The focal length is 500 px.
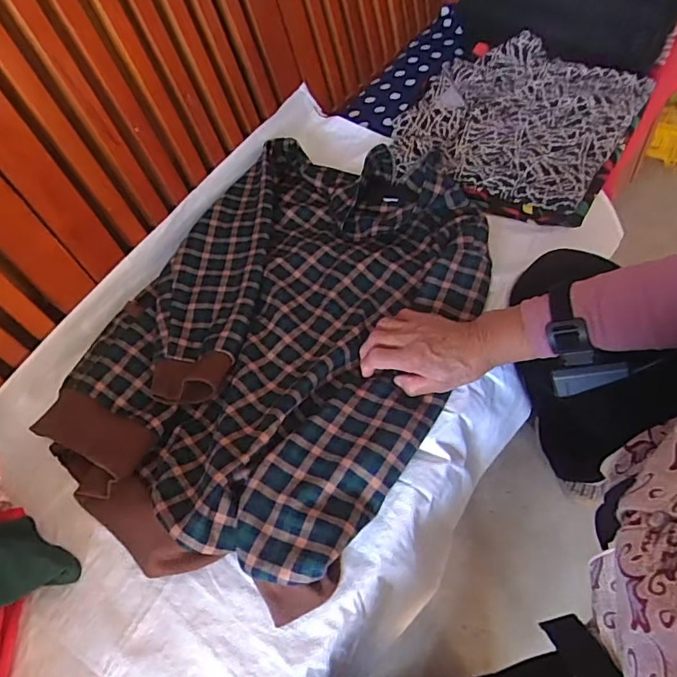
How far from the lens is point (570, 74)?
2.620 feet

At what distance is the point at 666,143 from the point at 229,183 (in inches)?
43.00

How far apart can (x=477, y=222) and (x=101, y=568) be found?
1.939 ft

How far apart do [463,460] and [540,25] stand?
748 mm

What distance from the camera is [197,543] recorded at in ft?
1.474

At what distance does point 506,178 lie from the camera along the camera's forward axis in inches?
27.73

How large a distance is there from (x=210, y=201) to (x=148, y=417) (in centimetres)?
35.7

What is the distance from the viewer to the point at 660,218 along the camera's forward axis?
3.752ft

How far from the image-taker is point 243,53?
759mm

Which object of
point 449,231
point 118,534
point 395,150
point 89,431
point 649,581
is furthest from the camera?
point 395,150

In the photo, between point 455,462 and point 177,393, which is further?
point 177,393

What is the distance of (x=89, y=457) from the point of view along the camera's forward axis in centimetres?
55.0

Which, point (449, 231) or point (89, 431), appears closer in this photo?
point (89, 431)

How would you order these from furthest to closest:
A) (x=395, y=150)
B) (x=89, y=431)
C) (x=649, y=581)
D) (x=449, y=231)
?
(x=395, y=150) > (x=449, y=231) > (x=89, y=431) > (x=649, y=581)

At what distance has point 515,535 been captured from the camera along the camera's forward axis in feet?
2.722

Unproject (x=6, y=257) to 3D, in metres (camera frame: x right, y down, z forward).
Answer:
(-0.383, -0.094, 0.577)

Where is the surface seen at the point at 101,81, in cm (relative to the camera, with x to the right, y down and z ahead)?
(-28.4, -30.8, 60.0)

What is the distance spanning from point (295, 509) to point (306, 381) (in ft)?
0.479

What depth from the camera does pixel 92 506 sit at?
0.534m

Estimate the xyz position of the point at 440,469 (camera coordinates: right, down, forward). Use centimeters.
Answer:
(10.5, 13.5, 51.5)

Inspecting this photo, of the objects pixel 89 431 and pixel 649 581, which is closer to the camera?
pixel 649 581

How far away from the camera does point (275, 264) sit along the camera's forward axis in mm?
693

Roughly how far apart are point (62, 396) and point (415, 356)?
422 mm
